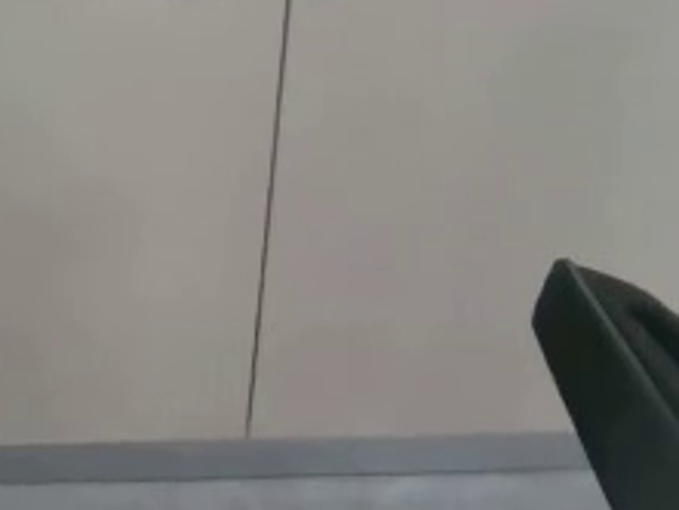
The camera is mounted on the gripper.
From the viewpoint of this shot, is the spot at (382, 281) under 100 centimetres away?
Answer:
Yes.
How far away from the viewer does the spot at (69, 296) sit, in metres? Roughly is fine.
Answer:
Around 0.75 metres.
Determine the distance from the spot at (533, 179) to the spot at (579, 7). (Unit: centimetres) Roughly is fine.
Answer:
Around 13 centimetres.
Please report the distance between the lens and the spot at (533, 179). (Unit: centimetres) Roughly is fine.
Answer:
Around 76 centimetres.
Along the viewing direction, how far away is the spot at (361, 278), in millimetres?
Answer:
Around 791 millimetres.
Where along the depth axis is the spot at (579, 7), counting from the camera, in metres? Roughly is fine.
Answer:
Around 0.69 metres.
